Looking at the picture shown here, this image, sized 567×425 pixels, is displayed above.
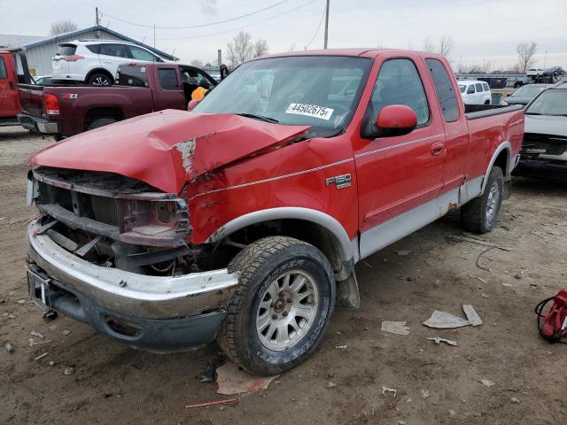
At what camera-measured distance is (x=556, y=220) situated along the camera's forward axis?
6133mm

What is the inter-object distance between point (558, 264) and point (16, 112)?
1336 cm

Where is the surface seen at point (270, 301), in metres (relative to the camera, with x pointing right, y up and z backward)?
(-0.08, -0.52, -2.70)

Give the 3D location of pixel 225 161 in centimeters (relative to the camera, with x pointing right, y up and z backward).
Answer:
(-30, 26, -238)

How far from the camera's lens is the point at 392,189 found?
3424 millimetres

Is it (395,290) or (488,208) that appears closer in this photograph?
(395,290)

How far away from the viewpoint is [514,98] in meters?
15.5

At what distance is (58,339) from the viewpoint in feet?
10.7

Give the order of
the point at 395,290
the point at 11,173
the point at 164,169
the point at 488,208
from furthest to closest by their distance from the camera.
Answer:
the point at 11,173 → the point at 488,208 → the point at 395,290 → the point at 164,169

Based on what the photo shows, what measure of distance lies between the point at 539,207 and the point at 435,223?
2.02 m

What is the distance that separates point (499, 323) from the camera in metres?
3.49

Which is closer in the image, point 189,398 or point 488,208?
point 189,398

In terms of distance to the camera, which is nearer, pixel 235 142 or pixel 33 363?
pixel 235 142

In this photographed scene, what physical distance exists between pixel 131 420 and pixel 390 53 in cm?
314

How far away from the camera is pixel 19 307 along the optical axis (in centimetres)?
367

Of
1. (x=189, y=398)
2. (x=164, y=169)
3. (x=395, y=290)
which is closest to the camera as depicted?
(x=164, y=169)

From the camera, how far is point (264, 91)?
140 inches

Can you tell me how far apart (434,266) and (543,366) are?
5.55 ft

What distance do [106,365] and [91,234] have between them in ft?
2.96

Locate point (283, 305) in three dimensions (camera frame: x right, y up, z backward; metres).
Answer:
(0.00, -0.57, -2.81)

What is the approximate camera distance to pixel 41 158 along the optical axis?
9.34 ft

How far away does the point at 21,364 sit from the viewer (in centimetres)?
298

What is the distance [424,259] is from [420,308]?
1139 millimetres
